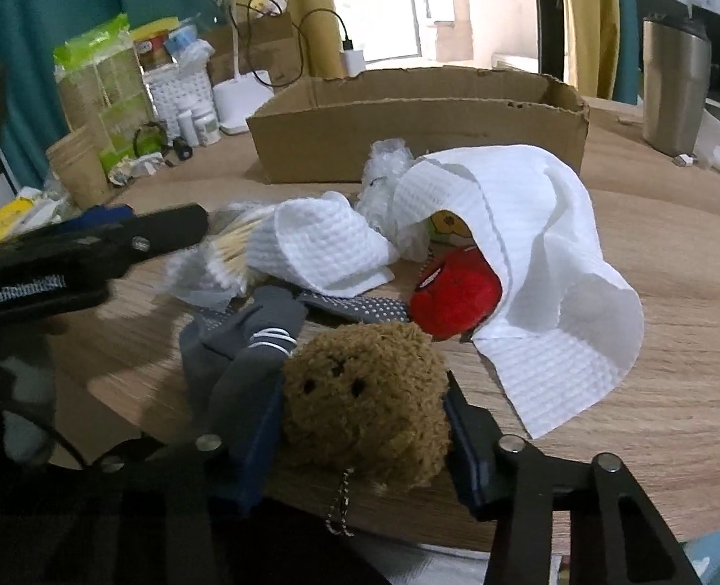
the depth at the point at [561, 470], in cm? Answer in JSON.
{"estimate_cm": 7}
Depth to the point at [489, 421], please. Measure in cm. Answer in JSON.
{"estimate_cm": 9}
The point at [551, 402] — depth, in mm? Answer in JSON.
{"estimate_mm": 118}
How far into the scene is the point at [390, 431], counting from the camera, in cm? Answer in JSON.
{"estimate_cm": 9}
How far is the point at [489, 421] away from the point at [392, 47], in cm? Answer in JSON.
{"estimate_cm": 261}
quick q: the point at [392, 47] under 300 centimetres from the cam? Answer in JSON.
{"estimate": true}
